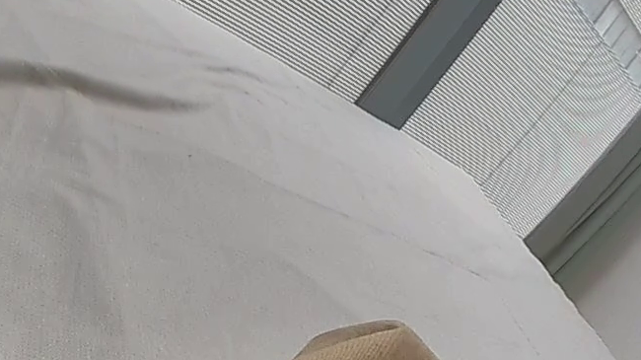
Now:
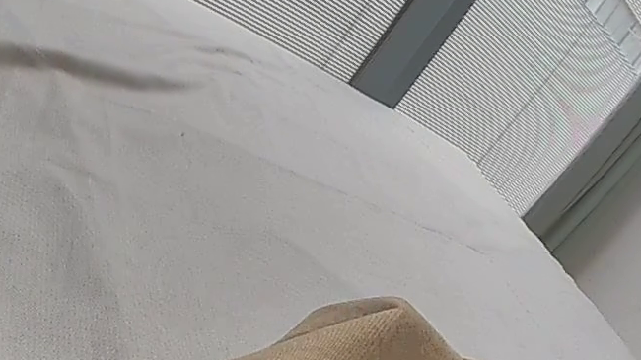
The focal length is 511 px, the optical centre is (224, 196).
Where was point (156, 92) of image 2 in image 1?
[164, 112]
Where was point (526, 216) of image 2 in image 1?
[528, 239]
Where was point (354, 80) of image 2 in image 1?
[360, 100]
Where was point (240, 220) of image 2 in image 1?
[243, 243]
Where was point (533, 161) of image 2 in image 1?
[537, 184]
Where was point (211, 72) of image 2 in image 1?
[219, 92]
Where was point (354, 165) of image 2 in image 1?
[358, 187]
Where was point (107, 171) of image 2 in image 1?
[115, 192]
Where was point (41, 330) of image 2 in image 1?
[48, 350]
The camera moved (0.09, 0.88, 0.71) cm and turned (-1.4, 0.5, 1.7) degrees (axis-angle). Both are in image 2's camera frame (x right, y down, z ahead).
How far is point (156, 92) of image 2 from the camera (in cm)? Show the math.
In image 1: (164, 112)
Lens distortion: small
With the camera's turn undone = (164, 112) rotated by (1.4, -0.5, -1.7) degrees = (157, 101)
Shift in y = 101 - 92 = 9 px, too small to triangulate
Estimated depth ~ 54.8 cm
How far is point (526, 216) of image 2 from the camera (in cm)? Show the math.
In image 1: (528, 239)
Lens distortion: too large to triangulate
Estimated depth ~ 184.6 cm
